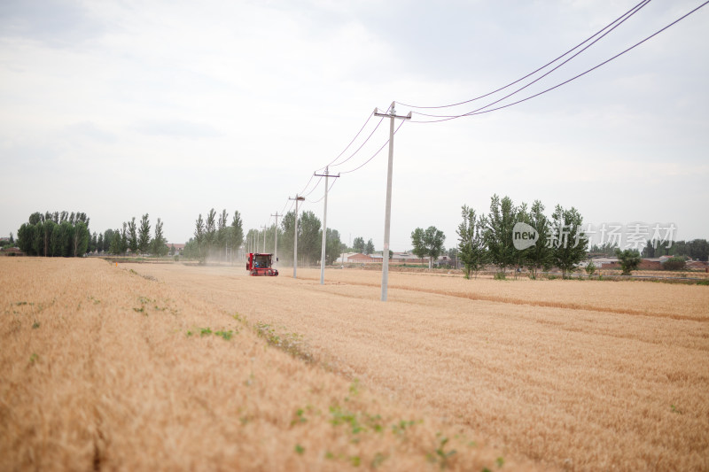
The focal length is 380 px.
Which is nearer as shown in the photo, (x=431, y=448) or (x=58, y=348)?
(x=431, y=448)

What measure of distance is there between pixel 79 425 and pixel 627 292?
39.2 meters

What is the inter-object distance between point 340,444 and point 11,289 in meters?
16.1

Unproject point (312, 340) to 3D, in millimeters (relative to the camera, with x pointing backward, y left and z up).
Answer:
(-10633, 1186, -2947)

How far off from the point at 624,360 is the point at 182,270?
59.6 meters

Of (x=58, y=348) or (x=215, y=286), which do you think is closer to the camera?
(x=58, y=348)

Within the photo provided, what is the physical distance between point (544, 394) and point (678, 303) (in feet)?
79.7

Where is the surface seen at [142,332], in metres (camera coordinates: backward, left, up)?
(-6.41, 3.61, -1.64)

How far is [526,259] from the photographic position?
61.5 m

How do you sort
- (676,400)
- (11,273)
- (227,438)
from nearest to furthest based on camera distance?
(227,438) → (676,400) → (11,273)

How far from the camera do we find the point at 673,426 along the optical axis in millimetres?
6461

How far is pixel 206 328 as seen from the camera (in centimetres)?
736

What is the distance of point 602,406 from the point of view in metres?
7.07

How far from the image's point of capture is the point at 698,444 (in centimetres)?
598

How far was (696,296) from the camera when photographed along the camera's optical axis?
2938 cm

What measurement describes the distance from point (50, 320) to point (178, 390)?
536 cm

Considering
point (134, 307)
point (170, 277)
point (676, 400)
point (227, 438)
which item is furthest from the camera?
point (170, 277)

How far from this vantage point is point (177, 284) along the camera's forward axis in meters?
29.6

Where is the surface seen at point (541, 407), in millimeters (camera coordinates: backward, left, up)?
(-6750, -3354, -3076)

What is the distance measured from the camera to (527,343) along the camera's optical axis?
40.2ft

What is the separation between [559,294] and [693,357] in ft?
66.4

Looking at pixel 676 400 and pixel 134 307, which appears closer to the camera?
pixel 676 400

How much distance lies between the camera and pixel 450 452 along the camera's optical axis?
3.13 metres
